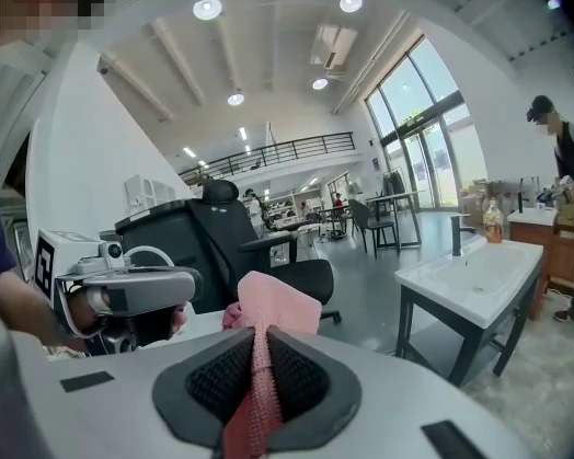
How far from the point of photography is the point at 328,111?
18.996 feet

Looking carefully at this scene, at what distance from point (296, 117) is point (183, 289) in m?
6.980

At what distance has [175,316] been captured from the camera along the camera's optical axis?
13.0cm

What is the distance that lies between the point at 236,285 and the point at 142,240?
1.872ft

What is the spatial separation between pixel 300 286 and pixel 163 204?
77.1 cm

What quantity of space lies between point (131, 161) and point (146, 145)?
0.666 m

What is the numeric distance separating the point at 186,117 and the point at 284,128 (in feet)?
11.611

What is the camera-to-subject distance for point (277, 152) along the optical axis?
231.42 inches

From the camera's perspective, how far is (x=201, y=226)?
73.4cm

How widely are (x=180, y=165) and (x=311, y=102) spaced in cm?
539.9

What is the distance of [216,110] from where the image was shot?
4.987 meters

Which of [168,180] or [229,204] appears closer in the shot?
[229,204]

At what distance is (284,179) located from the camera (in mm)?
6171

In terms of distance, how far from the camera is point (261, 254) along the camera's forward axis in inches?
24.16

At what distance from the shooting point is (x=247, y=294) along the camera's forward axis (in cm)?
12.0

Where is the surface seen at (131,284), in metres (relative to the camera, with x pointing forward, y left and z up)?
(0.090, 0.118, -0.040)

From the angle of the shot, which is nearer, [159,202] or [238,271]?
[238,271]

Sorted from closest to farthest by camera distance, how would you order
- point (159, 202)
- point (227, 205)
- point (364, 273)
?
point (227, 205) < point (364, 273) < point (159, 202)

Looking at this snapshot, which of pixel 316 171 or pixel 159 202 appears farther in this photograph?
pixel 316 171

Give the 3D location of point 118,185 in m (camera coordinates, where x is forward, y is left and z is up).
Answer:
(1.430, 2.036, 0.622)

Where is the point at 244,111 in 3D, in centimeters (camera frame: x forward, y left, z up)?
(525.6, 137.1, 429.1)

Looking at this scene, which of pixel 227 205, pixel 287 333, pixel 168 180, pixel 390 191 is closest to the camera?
pixel 287 333

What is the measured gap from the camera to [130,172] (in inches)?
66.42
